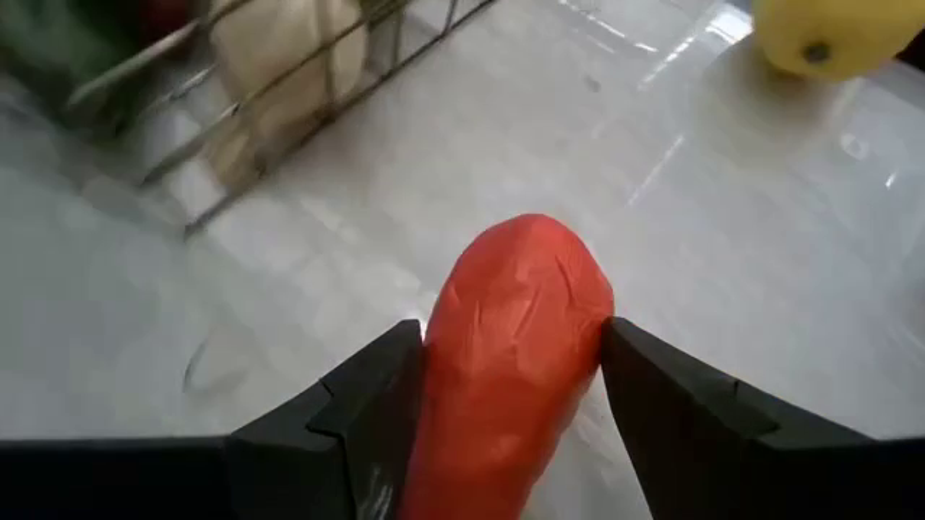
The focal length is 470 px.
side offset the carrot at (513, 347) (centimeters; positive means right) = -0.1
